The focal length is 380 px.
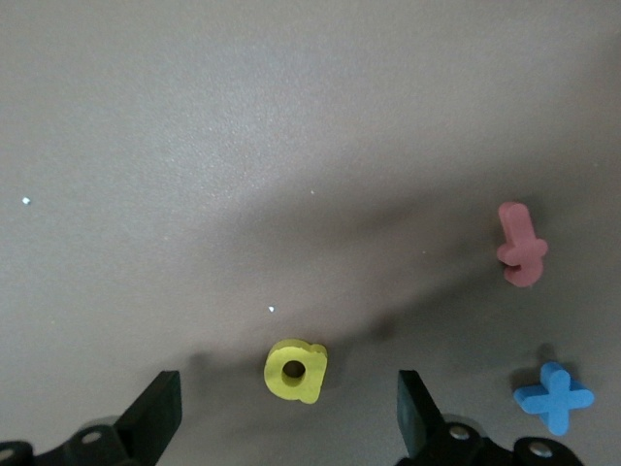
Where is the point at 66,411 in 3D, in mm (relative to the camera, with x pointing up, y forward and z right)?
(-79, 169, -112)

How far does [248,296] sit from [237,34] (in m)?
0.104

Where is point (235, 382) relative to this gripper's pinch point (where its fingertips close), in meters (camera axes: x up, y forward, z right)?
(-0.002, 0.001, -0.024)

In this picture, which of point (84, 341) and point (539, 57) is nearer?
point (539, 57)

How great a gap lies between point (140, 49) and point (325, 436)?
180mm

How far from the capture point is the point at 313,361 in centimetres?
15.6

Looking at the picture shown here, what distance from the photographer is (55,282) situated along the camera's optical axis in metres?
0.160

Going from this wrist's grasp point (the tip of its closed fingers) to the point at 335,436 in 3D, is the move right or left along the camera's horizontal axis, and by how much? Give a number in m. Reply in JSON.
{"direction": "right", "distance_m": 0.020}

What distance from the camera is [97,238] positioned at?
0.156 metres

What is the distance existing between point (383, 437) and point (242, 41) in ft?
0.582

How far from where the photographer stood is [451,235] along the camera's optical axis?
0.504ft

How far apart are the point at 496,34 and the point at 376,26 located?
1.79 inches

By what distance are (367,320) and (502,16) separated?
0.130m

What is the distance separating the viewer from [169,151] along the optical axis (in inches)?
5.93

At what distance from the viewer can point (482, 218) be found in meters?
0.152

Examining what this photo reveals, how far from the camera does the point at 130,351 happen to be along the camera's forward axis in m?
0.164

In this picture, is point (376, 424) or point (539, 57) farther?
point (376, 424)

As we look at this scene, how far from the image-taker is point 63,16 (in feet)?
0.471

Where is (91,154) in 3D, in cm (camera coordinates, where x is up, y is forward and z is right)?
(3.3, 15.1, -9.0)

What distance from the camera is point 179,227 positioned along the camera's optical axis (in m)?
0.155

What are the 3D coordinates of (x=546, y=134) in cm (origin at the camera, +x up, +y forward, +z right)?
(4.0, 14.7, 9.2)

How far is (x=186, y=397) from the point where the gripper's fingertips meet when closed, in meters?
0.047

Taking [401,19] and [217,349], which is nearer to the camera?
[401,19]

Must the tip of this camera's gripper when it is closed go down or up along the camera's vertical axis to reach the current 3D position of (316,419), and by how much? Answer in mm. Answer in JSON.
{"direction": "down", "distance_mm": 19}

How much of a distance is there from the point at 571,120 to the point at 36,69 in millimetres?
211
